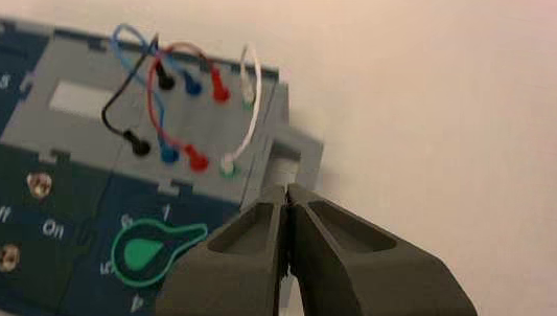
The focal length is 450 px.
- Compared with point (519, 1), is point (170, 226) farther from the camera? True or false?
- false
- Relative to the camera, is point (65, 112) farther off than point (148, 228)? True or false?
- true
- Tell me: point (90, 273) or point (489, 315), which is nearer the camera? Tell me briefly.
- The nearer one is point (90, 273).
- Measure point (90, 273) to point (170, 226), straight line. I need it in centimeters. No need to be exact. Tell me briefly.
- Best guess: 6 cm.
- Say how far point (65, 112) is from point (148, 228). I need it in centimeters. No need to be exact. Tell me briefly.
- They're about 13 cm apart.
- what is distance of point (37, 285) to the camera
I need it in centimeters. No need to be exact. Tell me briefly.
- Somewhere near 30 cm.
